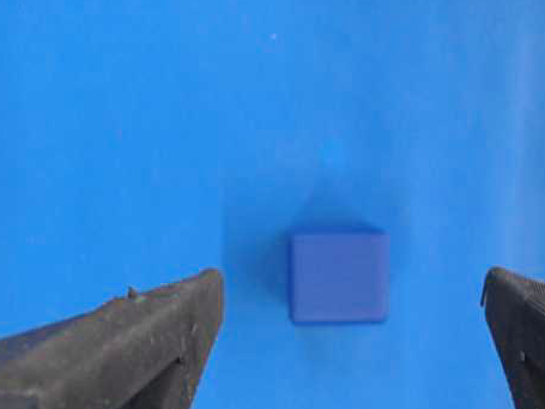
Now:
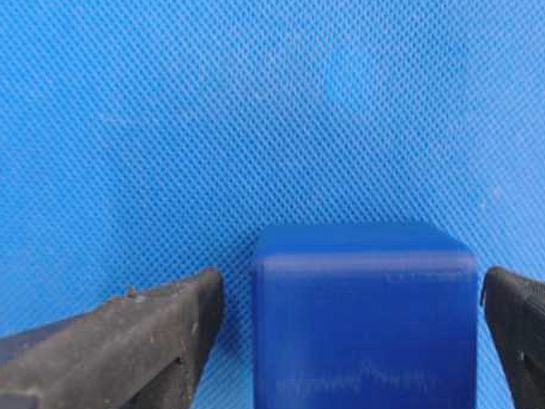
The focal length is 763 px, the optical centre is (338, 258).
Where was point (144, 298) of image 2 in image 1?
on the gripper
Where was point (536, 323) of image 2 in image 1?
on the gripper
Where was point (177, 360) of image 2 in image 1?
on the gripper
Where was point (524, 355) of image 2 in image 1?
on the gripper
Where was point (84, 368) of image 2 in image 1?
on the gripper
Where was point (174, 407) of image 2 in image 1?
on the gripper
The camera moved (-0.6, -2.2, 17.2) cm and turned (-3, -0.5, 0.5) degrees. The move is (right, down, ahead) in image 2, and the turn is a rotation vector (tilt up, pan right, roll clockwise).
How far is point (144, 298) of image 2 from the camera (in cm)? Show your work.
Match in image 1: it moves with the camera, so can't triangulate
Depth by eye ≈ 13.9 cm
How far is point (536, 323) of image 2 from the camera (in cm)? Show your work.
Match in image 1: it moves with the camera, so can't triangulate
Depth by eye ≈ 13.0 cm
